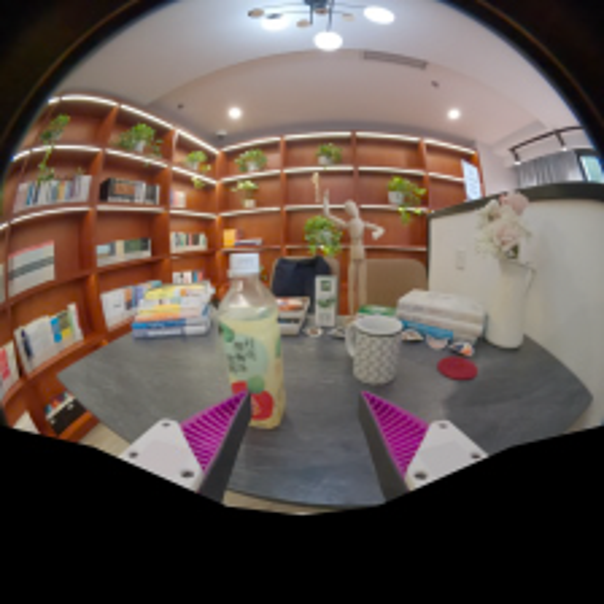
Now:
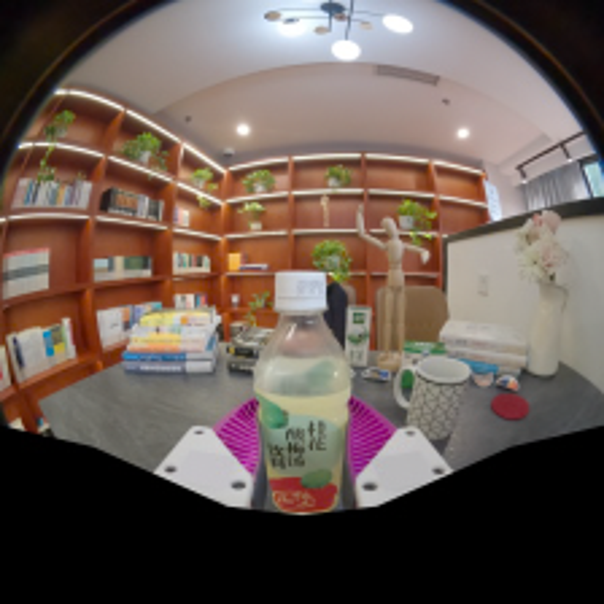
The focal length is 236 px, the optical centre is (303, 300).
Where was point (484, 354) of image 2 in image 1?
[439, 320]
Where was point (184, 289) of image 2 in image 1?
[182, 267]
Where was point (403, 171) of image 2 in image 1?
[393, 149]
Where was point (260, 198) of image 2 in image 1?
[253, 176]
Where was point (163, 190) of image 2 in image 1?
[158, 175]
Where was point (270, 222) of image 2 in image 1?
[263, 199]
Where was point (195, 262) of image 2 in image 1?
[192, 241]
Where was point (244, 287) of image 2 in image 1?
hidden
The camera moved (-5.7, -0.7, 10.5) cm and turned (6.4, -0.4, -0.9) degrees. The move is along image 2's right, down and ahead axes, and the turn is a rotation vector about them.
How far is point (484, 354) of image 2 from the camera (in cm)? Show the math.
Same point in image 1: (439, 320)
Lens distortion: too large to triangulate
Estimated depth ~ 37.6 cm
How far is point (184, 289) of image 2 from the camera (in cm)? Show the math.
Same point in image 1: (182, 267)
Lens distortion: too large to triangulate
Estimated depth ~ 234.2 cm
